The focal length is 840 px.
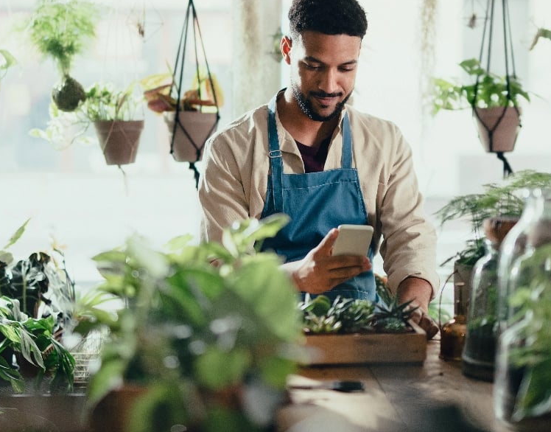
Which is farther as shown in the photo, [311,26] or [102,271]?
[311,26]

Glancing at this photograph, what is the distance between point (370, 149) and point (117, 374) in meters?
1.92

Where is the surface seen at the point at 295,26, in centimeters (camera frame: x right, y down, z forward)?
(6, -60, 264)

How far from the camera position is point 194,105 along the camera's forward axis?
3.01 meters

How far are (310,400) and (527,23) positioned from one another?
2.49 metres

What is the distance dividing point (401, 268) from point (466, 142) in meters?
1.04

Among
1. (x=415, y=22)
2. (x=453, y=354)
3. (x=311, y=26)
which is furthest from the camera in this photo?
(x=415, y=22)

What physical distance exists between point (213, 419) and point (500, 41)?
278 cm

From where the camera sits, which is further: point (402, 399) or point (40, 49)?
point (40, 49)

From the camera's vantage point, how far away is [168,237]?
11.3ft

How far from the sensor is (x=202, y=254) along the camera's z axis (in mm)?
1107

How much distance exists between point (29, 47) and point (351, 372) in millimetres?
1922

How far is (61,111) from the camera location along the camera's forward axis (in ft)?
9.85

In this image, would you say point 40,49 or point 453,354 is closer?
point 453,354

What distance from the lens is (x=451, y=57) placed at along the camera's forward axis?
3.34m

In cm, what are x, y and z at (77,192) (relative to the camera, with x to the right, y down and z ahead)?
(-77, -9, 332)

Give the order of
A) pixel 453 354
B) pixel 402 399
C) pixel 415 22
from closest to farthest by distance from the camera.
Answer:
pixel 402 399, pixel 453 354, pixel 415 22

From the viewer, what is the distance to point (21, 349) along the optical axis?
2.13m

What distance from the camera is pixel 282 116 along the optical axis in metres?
2.76

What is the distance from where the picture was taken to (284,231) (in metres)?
2.59

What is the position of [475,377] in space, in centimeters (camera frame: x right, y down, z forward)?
(35, 28, 145)

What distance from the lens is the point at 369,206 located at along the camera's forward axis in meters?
2.72

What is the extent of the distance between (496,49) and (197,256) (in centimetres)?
258
